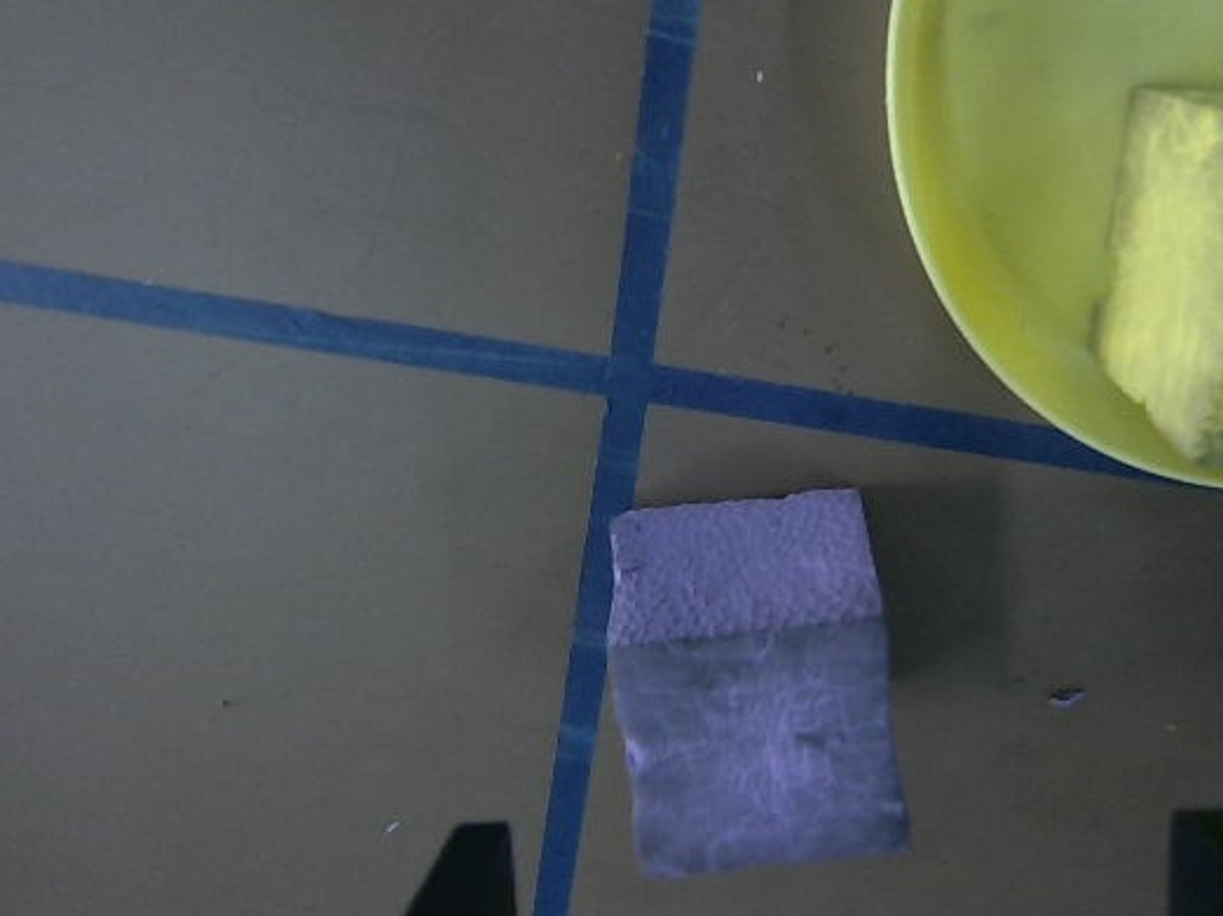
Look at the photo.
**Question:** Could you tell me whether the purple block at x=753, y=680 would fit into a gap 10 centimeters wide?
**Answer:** Yes.

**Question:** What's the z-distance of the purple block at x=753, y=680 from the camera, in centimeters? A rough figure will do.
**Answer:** 22 centimeters, roughly.

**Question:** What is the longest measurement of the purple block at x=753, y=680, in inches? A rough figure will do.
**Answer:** I'd say 3 inches.

